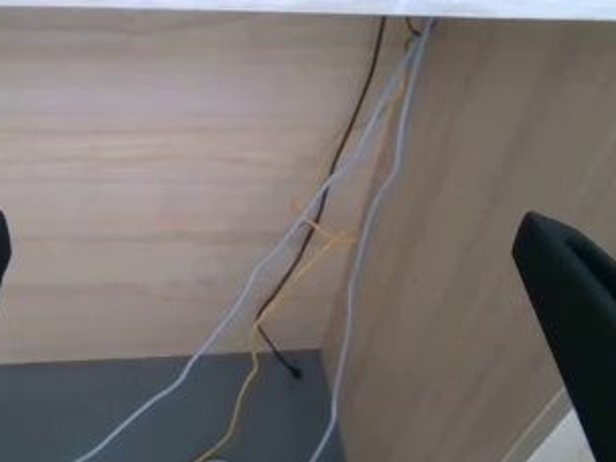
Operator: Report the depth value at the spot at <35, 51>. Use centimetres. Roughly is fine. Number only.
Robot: 74
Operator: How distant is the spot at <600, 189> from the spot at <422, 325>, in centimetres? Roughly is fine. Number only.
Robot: 35
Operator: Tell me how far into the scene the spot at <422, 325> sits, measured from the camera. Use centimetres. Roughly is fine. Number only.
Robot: 86
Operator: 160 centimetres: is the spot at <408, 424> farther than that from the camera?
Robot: Nope.
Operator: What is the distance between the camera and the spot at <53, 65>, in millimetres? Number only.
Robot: 758
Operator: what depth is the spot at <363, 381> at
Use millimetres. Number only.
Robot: 1062
